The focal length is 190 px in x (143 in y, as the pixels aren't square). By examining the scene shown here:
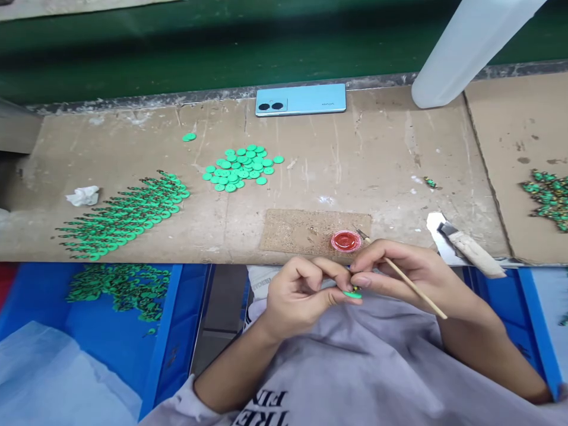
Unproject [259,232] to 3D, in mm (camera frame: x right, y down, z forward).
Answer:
(-38, 42, 304)

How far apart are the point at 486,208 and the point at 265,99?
43.1 centimetres

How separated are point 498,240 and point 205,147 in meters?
0.501

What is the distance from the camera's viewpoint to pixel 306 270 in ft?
0.568

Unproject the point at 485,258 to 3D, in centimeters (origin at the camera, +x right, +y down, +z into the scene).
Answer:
(26.5, 7.9, 22.5)

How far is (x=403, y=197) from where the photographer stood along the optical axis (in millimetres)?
273

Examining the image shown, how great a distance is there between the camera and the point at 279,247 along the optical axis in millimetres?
288

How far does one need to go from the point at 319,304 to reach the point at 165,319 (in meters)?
0.392

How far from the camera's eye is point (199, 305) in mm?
512

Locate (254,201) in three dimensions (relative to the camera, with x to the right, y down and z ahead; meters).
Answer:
(-0.047, -0.024, 0.317)

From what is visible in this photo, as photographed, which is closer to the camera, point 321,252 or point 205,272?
point 321,252

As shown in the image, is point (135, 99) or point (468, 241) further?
point (135, 99)

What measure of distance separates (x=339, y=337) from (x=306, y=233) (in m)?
0.223

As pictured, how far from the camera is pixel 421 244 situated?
0.255 meters

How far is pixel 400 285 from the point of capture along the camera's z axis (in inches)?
6.09

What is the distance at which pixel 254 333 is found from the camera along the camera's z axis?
219 millimetres

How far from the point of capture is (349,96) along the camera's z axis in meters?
0.328

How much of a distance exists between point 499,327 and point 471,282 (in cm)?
37.0

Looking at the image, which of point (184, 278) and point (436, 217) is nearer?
point (436, 217)

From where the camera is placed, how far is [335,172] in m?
0.302

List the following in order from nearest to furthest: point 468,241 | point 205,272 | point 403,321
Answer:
point 468,241
point 403,321
point 205,272

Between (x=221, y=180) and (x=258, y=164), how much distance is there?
0.236 ft

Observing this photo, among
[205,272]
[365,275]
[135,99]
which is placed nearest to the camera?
[365,275]
